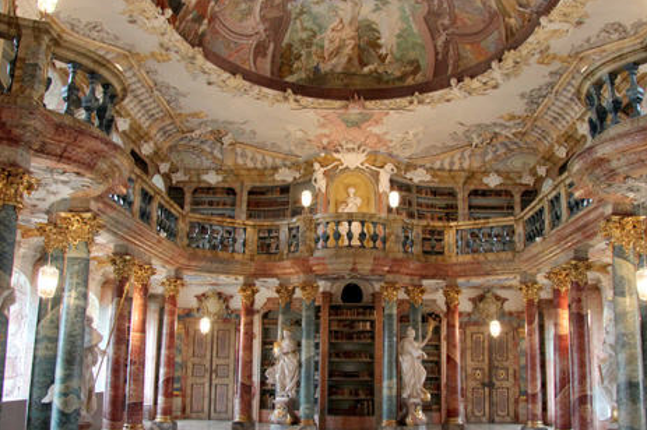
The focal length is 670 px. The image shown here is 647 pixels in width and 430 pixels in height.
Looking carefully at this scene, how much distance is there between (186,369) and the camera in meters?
19.9

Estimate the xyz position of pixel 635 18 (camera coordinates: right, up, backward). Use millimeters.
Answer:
(5408, 3406, -11608)

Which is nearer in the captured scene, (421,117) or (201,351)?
(421,117)

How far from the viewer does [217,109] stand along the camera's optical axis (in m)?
16.2

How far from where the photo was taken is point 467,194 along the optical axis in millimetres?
18607

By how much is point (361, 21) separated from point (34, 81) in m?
9.94

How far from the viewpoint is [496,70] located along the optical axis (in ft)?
45.9

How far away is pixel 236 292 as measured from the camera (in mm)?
20136

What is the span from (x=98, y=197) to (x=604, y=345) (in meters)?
7.94

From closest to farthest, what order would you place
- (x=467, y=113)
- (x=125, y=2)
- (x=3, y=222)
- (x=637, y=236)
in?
(x=3, y=222), (x=637, y=236), (x=125, y=2), (x=467, y=113)

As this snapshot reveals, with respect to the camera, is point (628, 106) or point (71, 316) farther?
point (628, 106)

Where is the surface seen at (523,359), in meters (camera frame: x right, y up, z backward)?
(5.73, -4.14, -19.03)

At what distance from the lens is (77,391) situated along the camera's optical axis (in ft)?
30.5

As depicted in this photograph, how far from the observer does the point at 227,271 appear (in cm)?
1621

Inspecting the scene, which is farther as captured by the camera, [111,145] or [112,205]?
[112,205]

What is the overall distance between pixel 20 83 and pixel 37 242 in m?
7.99

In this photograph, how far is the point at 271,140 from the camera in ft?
58.6

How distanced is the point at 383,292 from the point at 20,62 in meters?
10.5

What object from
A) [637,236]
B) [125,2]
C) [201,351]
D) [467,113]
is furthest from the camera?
[201,351]

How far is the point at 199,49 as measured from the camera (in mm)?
13855

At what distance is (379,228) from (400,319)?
14.6 feet

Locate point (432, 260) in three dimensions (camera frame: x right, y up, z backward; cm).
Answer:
(266, -111, -1632)

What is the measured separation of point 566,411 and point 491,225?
181 inches
